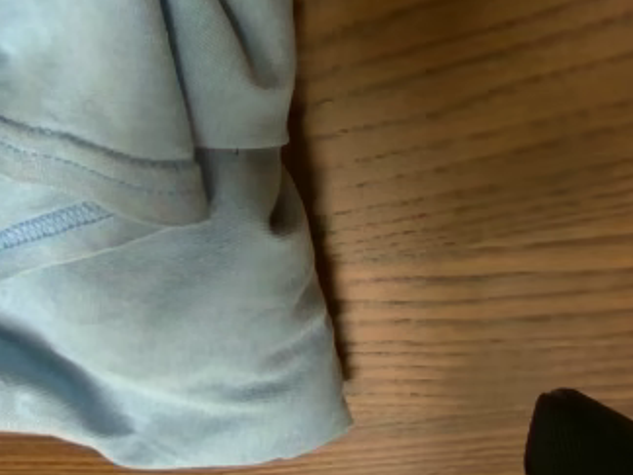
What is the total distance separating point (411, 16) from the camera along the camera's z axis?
17.2cm

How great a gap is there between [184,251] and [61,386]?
0.073 meters

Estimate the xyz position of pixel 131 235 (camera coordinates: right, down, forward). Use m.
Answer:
(-0.053, 0.000, 0.177)

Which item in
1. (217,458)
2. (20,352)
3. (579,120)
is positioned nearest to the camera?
(579,120)

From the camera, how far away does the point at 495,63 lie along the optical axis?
17.8 cm

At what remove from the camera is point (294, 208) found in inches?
7.67

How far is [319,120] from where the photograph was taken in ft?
0.623

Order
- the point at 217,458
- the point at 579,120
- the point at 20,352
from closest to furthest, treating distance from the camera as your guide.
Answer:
the point at 579,120
the point at 20,352
the point at 217,458

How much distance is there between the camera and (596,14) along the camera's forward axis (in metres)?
0.169

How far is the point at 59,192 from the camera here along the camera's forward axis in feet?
0.564

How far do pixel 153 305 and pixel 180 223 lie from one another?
0.033 meters

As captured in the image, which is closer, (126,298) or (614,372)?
(126,298)

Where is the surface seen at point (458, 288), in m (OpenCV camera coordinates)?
(0.045, 0.016, 0.218)

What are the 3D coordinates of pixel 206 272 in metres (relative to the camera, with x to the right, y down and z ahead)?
(-0.033, 0.010, 0.188)

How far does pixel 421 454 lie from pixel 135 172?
0.539ft

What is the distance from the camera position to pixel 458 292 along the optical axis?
0.219 m

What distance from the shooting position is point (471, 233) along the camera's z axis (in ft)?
0.677

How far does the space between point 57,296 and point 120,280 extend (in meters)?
0.022

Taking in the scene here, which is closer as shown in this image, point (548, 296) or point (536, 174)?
point (536, 174)

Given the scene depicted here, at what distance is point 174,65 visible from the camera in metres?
0.161

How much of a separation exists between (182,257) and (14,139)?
58 millimetres

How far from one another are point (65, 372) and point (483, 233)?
0.145m

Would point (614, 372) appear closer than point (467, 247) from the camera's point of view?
No
